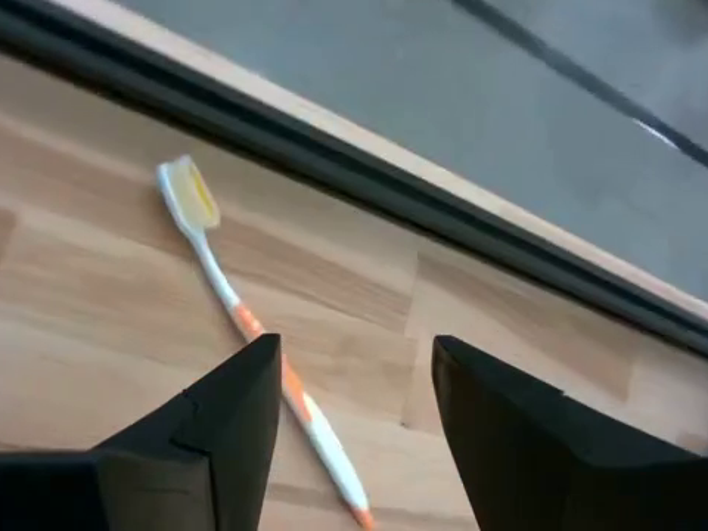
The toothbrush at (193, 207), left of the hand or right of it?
The answer is left.
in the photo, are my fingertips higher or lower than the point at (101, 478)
The fingertips are higher in the photo.
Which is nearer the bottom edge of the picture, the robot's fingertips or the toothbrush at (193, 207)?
The robot's fingertips are closer to the bottom edge than the toothbrush at (193, 207).
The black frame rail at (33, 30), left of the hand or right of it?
The answer is left.
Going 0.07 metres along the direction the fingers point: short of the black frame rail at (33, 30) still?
yep
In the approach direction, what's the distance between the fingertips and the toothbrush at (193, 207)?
0.101 metres.
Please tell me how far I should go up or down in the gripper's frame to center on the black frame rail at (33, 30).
It's 0.079 metres up in the gripper's frame.
